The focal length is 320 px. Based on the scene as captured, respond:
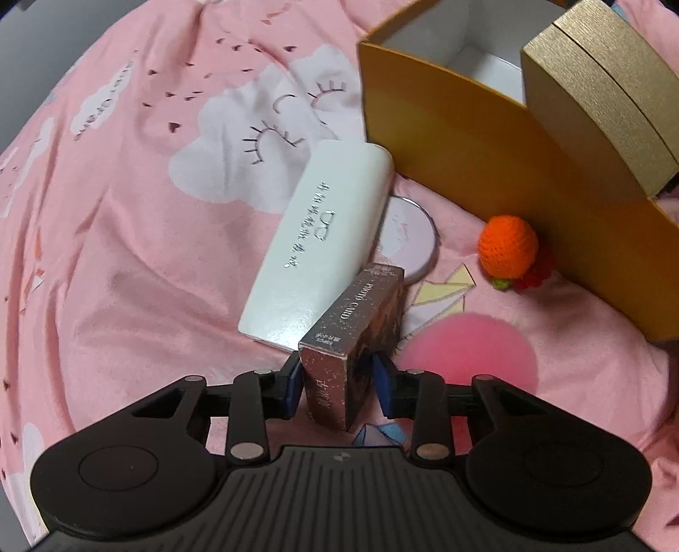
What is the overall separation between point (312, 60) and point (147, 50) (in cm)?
31.7

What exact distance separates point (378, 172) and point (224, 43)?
1.023 ft

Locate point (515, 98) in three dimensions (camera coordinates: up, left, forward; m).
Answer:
(0.182, -0.173, 0.238)

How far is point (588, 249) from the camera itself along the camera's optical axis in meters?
0.152

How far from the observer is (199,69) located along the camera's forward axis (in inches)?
12.33

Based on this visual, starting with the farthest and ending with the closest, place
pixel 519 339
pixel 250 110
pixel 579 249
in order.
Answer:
1. pixel 250 110
2. pixel 579 249
3. pixel 519 339

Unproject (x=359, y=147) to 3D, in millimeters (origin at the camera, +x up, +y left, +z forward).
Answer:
(98, -14, 216)

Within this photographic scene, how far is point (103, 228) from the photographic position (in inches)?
7.52

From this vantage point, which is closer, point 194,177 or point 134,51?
point 194,177

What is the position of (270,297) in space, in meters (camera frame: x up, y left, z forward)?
(-0.008, 0.040, 0.181)

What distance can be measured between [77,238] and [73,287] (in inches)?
3.00

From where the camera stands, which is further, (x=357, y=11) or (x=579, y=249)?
(x=357, y=11)

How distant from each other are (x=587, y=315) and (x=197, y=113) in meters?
0.354

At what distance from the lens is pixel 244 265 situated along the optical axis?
7.88 inches

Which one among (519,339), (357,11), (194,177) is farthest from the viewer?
(357,11)

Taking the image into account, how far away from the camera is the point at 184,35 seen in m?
0.332

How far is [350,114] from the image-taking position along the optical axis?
10.03 inches

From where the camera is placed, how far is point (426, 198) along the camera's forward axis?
0.227 m

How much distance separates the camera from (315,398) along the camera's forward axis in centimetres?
13.9

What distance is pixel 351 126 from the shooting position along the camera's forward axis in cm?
25.1

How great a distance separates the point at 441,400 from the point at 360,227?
0.134m

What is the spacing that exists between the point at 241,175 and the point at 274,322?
12.0 centimetres

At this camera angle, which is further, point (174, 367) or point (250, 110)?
point (250, 110)
